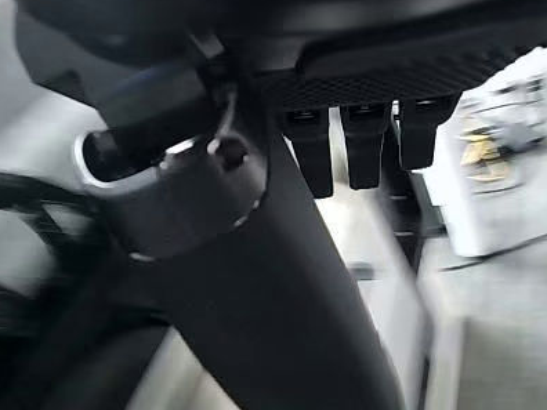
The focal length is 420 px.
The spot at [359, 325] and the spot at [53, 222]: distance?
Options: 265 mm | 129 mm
129 mm
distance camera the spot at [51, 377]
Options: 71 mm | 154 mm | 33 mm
154 mm
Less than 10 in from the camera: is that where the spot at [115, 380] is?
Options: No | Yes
Yes
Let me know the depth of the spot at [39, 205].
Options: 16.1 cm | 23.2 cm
16.1 cm
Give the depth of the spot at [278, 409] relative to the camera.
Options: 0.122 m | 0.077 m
0.077 m
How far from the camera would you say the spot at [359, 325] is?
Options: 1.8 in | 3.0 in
3.0 in
